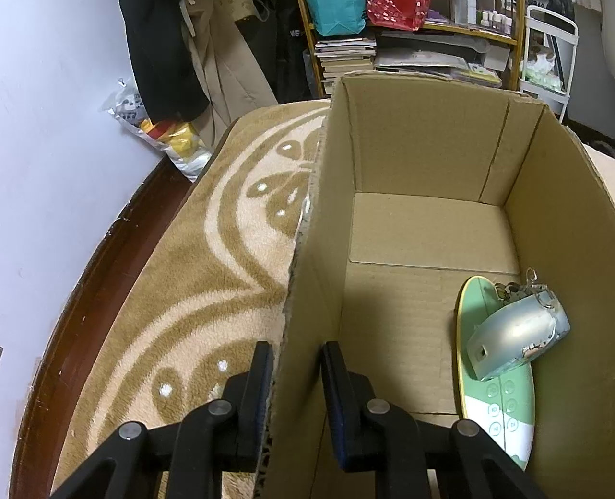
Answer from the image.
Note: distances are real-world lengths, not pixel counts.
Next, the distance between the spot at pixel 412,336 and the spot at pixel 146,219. 1.128 meters
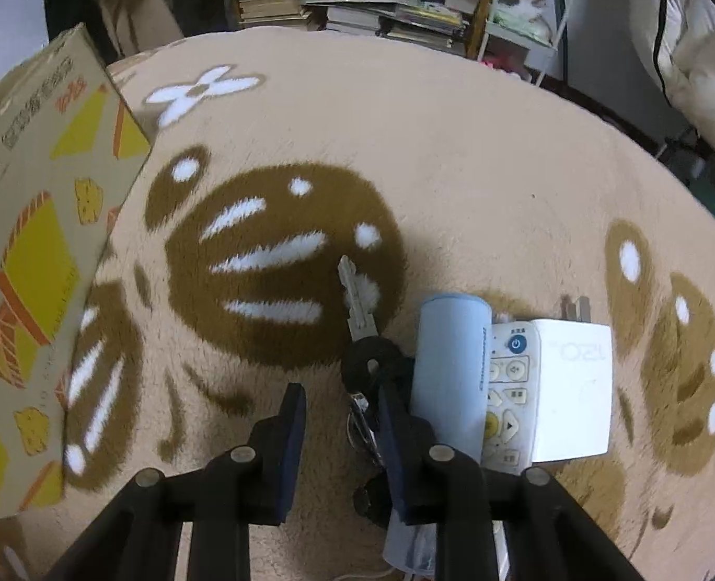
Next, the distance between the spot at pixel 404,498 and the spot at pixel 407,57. 0.301 meters
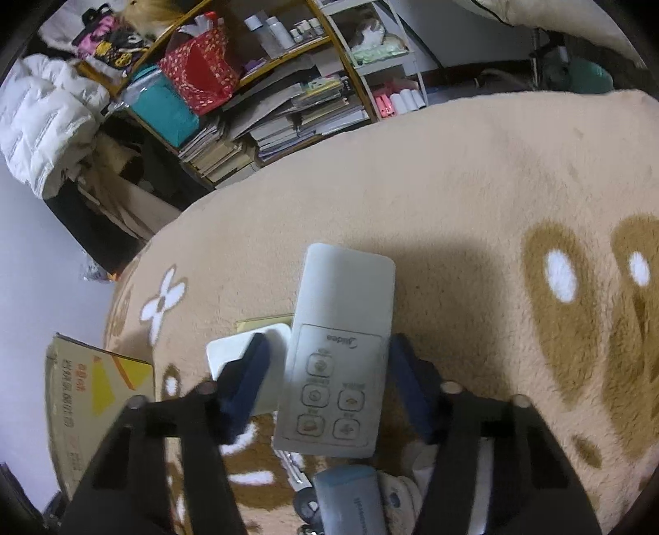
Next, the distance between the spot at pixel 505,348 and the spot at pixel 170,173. 1.156 meters
